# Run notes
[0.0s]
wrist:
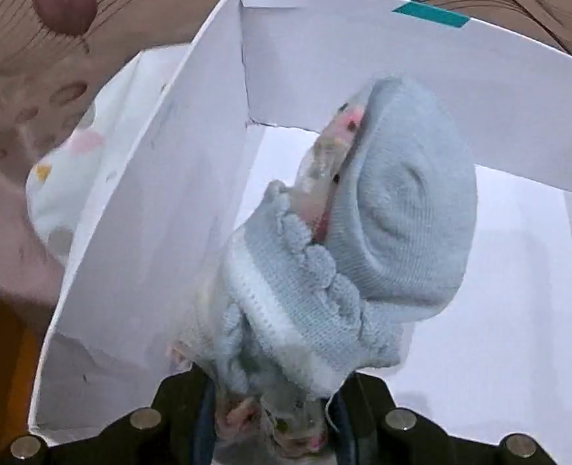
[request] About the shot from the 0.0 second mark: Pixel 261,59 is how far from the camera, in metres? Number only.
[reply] 0.223
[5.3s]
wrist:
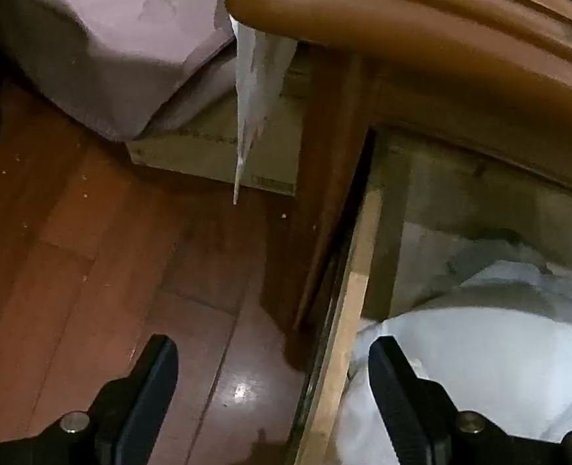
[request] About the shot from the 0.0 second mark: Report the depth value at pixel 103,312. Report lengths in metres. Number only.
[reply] 0.123
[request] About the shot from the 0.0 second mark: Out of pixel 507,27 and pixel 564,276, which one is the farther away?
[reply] pixel 507,27
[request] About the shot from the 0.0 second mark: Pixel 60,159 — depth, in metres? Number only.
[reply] 0.355
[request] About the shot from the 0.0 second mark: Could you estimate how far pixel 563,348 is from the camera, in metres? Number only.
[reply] 0.205
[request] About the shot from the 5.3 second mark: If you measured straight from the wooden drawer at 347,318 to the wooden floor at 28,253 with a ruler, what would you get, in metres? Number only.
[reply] 0.562
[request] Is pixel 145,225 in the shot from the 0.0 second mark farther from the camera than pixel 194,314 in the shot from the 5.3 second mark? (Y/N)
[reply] N
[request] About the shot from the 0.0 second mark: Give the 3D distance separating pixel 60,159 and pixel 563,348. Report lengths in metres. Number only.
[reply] 0.453
